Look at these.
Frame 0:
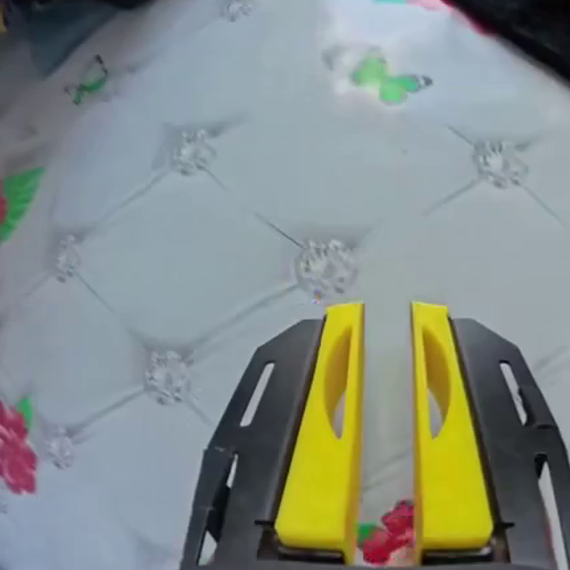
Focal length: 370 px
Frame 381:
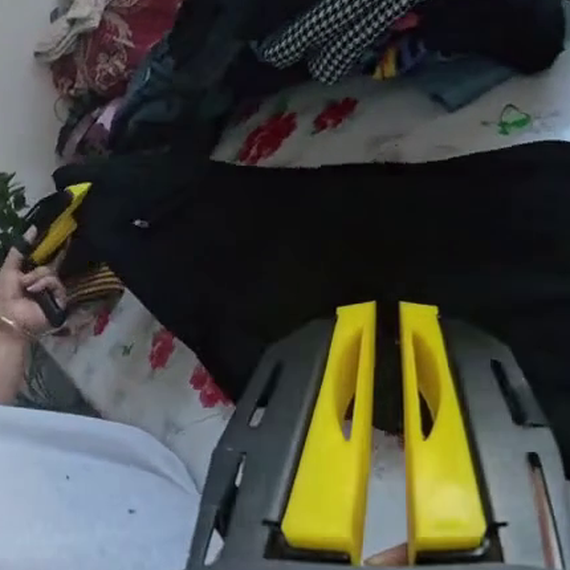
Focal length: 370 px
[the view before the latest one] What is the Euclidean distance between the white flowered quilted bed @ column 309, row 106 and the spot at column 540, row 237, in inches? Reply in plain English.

The actual distance between the white flowered quilted bed @ column 309, row 106 and the spot at column 540, row 237 is close to 7.5 in.

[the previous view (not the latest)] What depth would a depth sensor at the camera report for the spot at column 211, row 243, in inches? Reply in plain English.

In camera coordinates, the spot at column 211, row 243 has a depth of 10.4 in.

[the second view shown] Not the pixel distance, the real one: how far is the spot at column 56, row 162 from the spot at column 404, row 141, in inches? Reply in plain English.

The Euclidean distance from the spot at column 56, row 162 to the spot at column 404, row 141 measures 70.6 in.

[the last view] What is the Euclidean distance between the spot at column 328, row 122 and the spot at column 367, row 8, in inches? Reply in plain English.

The distance of the spot at column 328, row 122 from the spot at column 367, row 8 is about 10.1 in.

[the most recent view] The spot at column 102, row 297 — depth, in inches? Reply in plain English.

From the lens, the spot at column 102, row 297 is about 39.9 in away.

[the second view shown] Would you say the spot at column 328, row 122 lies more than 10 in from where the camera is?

Yes

